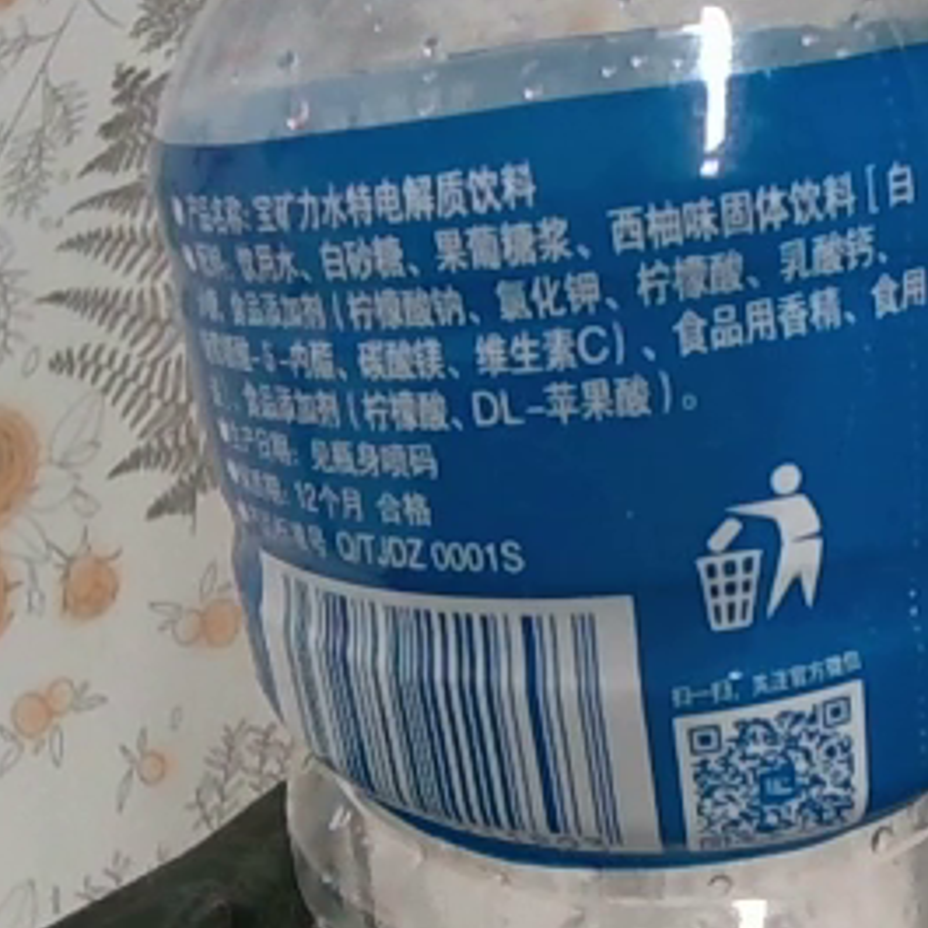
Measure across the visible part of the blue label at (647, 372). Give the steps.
Actual span ≈ 4.8 cm
Edge pixels: (609, 97), (715, 853)
Apparent span = sqrt((715 - 609)^2 + (853 - 97)^2) = 763 px
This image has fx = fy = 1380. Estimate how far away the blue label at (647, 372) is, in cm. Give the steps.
Depth = focal length * actual span / apparent span = 1380 * 4.8 / 763 = 8.7 cm
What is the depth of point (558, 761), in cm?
8.9
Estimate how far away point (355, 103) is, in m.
0.08
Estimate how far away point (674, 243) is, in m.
0.08
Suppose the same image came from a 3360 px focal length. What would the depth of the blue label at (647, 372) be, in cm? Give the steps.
Depth = focal length * actual span / apparent span = 3360 * 4.8 / 763 = 21.1 cm
